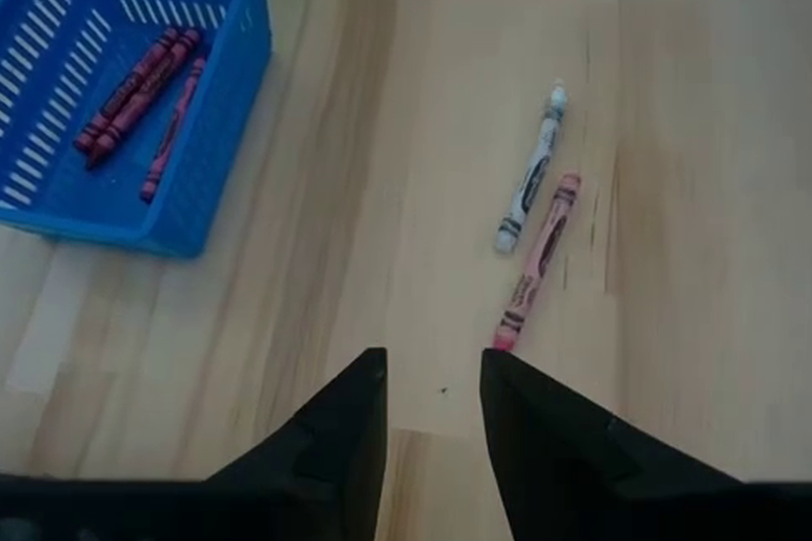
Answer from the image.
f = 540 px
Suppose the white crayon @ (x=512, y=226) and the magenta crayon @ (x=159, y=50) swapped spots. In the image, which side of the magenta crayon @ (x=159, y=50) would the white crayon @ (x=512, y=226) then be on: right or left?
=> Left.
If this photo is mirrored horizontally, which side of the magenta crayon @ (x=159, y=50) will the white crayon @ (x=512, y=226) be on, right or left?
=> Left.
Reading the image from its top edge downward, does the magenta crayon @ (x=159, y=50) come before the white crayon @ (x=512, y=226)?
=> Yes.
